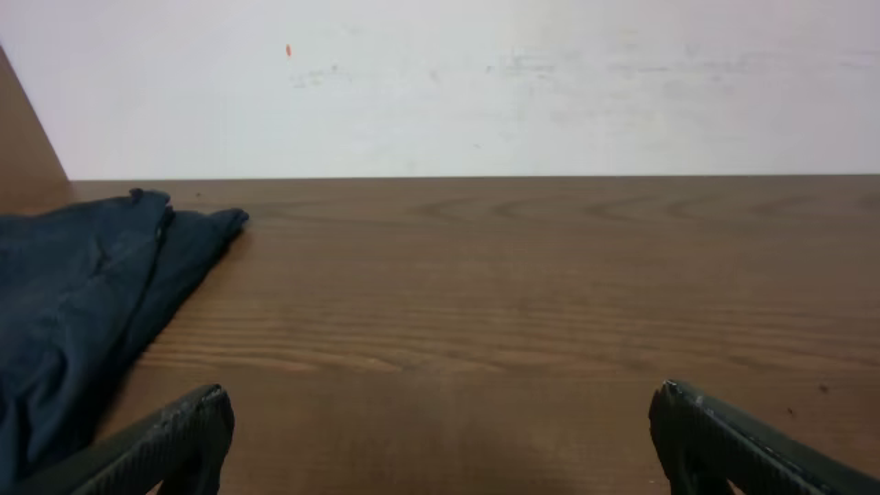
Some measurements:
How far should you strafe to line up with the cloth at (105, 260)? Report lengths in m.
left 0.287 m
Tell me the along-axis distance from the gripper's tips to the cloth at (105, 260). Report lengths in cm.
26.1 cm
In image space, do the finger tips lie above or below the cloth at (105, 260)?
below
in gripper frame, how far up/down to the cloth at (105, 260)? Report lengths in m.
down 0.103 m
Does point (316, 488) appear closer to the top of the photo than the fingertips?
no
